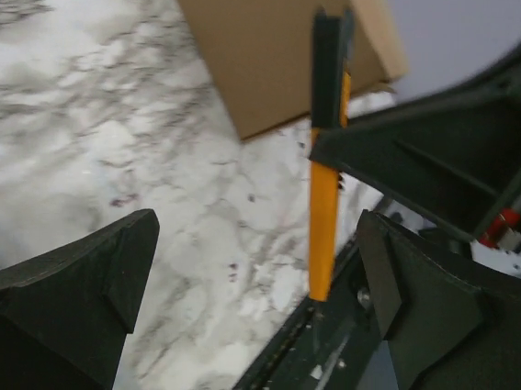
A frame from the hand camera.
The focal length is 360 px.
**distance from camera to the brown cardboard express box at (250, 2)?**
337 millimeters

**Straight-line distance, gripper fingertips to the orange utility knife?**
89 millimeters

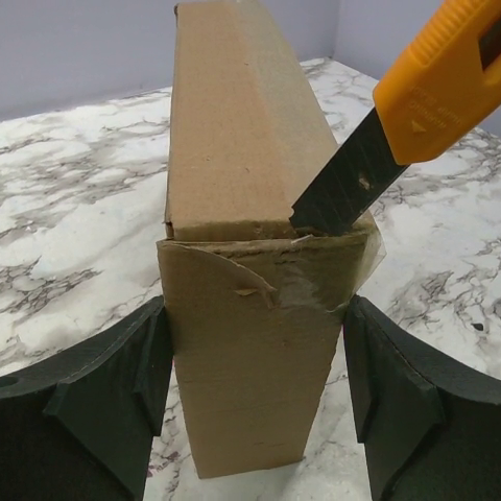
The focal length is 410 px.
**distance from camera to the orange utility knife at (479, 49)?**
74 millimeters

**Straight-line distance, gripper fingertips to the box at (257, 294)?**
21 millimeters

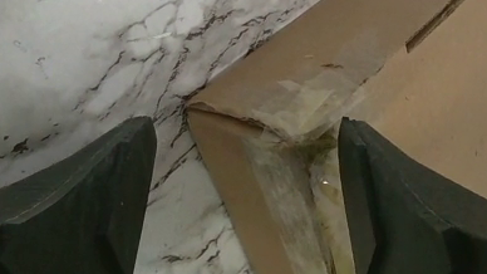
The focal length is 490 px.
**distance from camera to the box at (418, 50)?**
181 millimeters

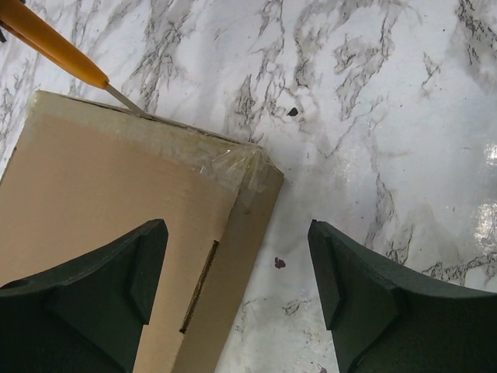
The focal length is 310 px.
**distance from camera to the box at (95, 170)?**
244 millimeters

